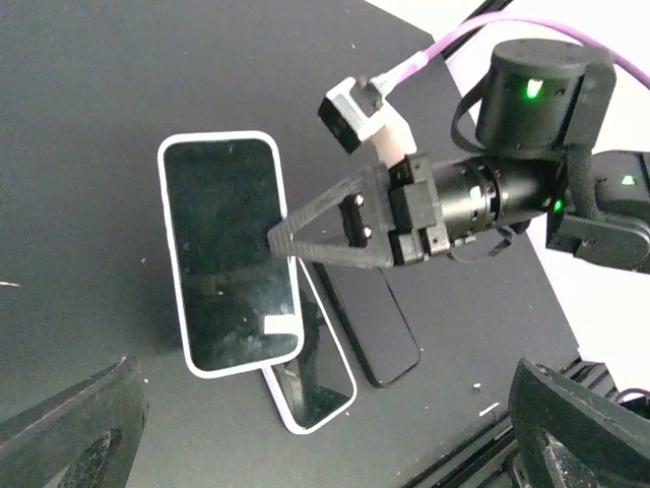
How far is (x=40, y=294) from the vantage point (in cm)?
24.8

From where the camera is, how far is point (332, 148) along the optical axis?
0.486 m

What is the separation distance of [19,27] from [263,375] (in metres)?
0.332

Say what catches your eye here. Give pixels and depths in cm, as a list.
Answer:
- black phone [379, 330]: 40.8 cm
- case [229, 266]: 25.0 cm

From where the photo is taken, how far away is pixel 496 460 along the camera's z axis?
1.437ft

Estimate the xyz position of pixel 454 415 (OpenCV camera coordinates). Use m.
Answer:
(0.140, 0.182, 0.431)

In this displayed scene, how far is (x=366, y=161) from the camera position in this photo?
20.37 inches

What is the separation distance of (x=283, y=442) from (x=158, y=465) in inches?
3.63

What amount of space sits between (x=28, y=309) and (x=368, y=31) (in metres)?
0.646

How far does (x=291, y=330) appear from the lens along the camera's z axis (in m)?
0.266

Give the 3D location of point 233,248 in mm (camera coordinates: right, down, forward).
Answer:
(-59, 1, 252)

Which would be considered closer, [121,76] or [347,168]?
[121,76]

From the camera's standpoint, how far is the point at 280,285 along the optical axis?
10.39 inches

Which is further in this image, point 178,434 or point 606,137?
point 606,137

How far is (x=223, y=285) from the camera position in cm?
24.9

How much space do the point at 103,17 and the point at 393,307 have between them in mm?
396

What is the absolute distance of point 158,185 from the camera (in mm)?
327

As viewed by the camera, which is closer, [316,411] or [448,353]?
[316,411]
